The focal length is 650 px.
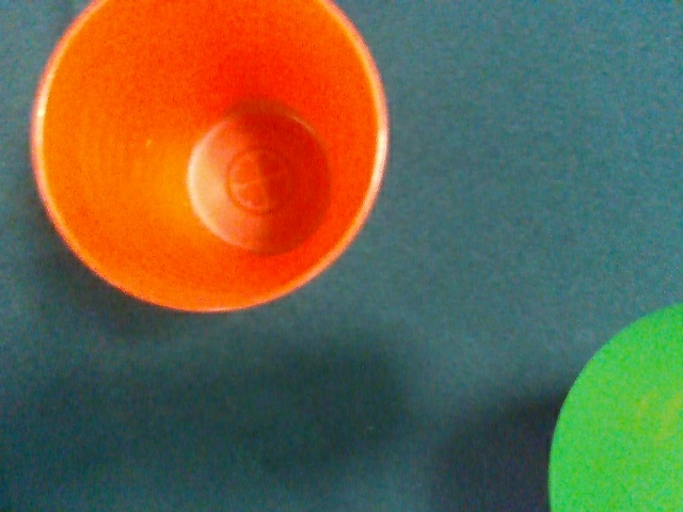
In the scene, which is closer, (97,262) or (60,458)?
(97,262)

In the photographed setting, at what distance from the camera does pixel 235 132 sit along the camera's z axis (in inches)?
8.88

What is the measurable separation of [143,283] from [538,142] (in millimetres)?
144

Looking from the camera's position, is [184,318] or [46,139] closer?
[46,139]

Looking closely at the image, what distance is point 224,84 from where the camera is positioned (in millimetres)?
201

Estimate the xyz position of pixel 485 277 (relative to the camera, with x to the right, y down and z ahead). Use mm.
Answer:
(49, 7, 226)

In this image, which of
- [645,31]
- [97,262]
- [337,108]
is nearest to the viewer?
[97,262]

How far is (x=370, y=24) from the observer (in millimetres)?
227

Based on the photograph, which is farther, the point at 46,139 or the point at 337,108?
the point at 337,108

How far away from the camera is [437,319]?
0.23 meters

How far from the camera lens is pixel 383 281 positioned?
226 mm

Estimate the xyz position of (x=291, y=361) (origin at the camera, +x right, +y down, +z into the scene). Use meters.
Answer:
(-0.018, 0.036, 0.227)

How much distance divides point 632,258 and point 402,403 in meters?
0.09

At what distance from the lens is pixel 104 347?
0.23 metres

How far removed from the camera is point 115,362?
228 mm

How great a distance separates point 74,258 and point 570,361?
17.6 cm

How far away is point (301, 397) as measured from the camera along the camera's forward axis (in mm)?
227

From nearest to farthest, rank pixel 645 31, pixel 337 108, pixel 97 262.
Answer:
pixel 97 262 → pixel 337 108 → pixel 645 31

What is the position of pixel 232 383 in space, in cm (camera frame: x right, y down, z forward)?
(-3.9, 4.4, 22.7)

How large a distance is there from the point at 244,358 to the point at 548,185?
0.12 meters

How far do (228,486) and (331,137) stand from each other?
0.12 metres

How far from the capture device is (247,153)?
22.6 centimetres

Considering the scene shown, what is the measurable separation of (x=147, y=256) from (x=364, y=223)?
84mm
